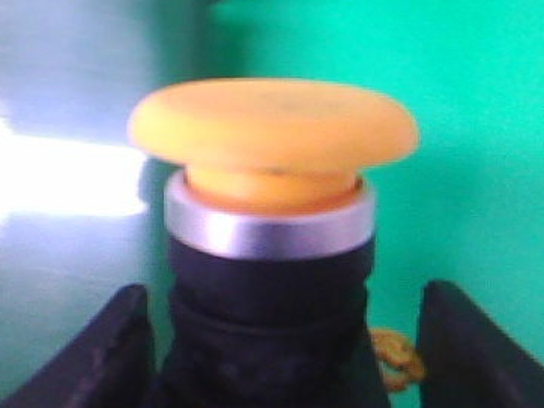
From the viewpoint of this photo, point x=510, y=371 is 0.091 meters away.
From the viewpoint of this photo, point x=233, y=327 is 0.095 meters away.
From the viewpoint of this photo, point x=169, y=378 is 0.097 meters away.
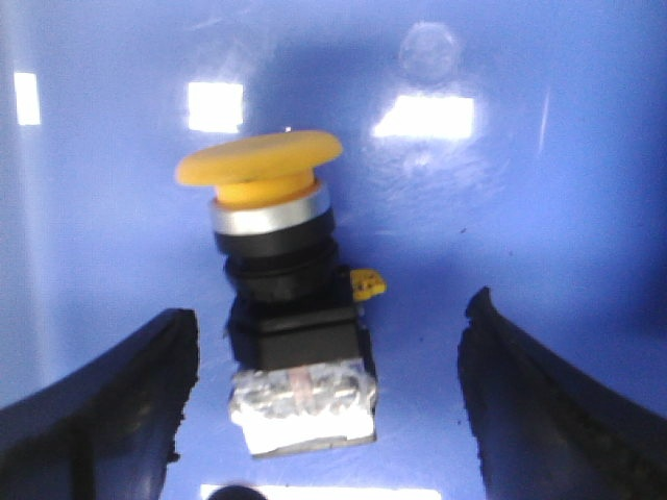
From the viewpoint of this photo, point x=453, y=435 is 0.163 meters away.
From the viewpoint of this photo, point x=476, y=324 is 0.111 meters away.
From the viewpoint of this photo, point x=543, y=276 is 0.149 meters away.
